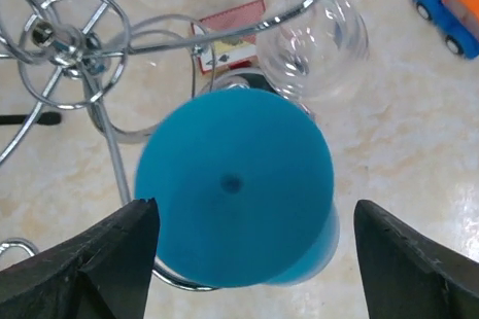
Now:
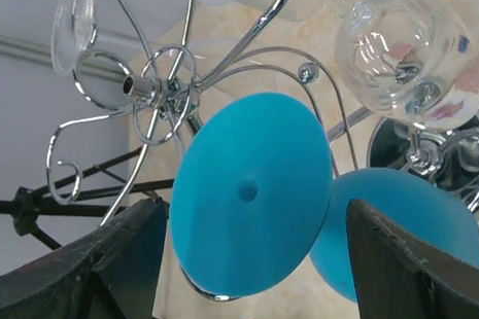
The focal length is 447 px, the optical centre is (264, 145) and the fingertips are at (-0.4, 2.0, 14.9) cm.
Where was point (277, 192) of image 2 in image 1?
[267, 186]
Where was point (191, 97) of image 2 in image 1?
[124, 63]
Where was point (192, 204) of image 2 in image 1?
[166, 193]
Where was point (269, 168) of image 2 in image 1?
[258, 162]
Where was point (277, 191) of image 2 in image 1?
[268, 186]
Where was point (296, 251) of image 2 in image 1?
[292, 246]
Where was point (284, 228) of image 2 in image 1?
[277, 223]
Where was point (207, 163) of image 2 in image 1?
[184, 151]
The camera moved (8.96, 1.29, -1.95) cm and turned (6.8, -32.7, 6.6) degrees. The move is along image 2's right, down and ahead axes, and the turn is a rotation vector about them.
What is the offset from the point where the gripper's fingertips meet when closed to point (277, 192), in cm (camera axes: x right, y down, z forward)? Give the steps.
Match in image 1: (267, 186)
Lens distortion: small
Corrected for the turn = (267, 186) rotated by (-6.8, 32.7, -6.6) degrees = (568, 238)
Disparity in x = 568 - 277 = 291 px
Pixels from centre = 568 - 264 = 304 px
Depth = (focal length × move right - pixels from centre × move ahead) / disparity = (447 × 8.96 - 304 × (-1.95)) / 291 = (4005.12 - (-592.8)) / 291 = 4597.92 / 291 = 15.8 cm
Right of the camera = (x - centre x) × depth / focal length = (277 - 264) × 15.8 / 447 = 0.5 cm
Down from the camera = (y - centre y) × depth / focal length = (192 - 145) × 15.8 / 447 = 1.7 cm
Offset = (right, down, depth) - fingertips = (0.5, 1.7, 15.8) - (-0.4, 2.0, 14.9) = (0.9, -0.3, 0.9) cm
Would the fingertips close on that exact spot? maybe
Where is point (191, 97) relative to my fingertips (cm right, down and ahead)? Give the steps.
Match in image 1: (124, 63)
Lens distortion: small
Corrected for the turn = (124, 63) rotated by (-6.8, 32.7, -6.6) degrees = (381, 120)
Disparity in x = 381 - 191 = 190 px
Pixels from centre = 381 - 264 = 117 px
Depth = (focal length × move right - pixels from centre × move ahead) / disparity = (447 × 8.96 - 117 × (-1.95)) / 190 = (4005.12 - (-228.15)) / 190 = 4233.27 / 190 = 22.3 cm
Right of the camera = (x - centre x) × depth / focal length = (191 - 264) × 22.3 / 447 = -3.6 cm
Down from the camera = (y - centre y) × depth / focal length = (97 - 145) × 22.3 / 447 = -2.4 cm
Offset = (right, down, depth) - fingertips = (-3.6, -2.4, 22.3) - (-0.4, 2.0, 14.9) = (-3.2, -4.4, 7.4) cm
Would the fingertips close on that exact spot? no
